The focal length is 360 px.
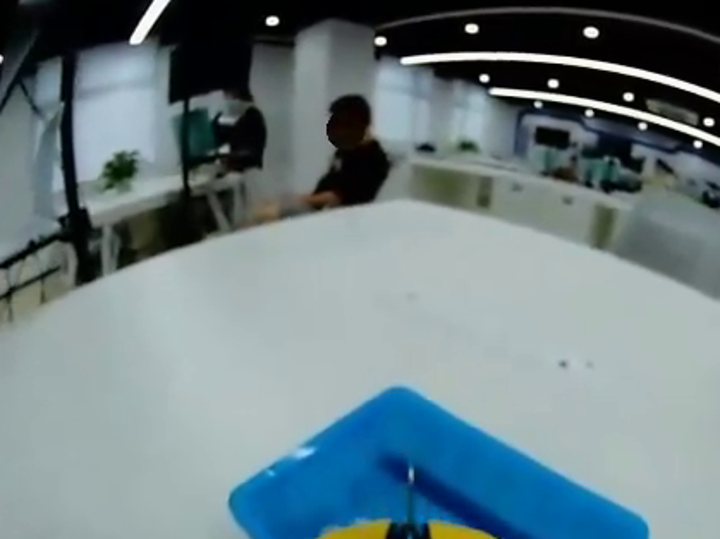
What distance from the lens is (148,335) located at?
1.219 ft

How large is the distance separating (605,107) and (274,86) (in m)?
4.290

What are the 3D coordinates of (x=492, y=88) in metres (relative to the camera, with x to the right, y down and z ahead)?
(1.934, -2.970, 5.002)

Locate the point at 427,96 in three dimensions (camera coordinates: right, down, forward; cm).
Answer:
(90.0, -262.7, 496.9)

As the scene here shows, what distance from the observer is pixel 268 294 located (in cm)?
46.2

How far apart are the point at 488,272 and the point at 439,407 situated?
39.5cm

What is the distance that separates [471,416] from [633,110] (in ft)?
17.608

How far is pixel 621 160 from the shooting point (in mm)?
3899

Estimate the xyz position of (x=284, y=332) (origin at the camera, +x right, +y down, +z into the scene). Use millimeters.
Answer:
(-80, 64, 373)

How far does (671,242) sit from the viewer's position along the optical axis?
893 mm

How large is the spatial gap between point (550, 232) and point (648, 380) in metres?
2.138

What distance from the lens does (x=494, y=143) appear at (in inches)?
205.46

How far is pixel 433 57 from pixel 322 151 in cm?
224.9

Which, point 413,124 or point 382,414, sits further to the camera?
point 413,124

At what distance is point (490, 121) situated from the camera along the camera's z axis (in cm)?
515.3

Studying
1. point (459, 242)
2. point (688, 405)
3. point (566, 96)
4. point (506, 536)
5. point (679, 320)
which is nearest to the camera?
point (506, 536)

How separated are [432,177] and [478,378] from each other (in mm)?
3076

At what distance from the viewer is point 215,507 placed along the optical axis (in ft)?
0.580

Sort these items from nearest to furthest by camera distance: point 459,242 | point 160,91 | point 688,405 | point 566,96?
point 688,405 → point 459,242 → point 160,91 → point 566,96

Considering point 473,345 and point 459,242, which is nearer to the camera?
point 473,345

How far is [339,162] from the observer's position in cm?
188.1

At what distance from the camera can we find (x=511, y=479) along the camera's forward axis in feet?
0.503

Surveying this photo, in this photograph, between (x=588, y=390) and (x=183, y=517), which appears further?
(x=588, y=390)
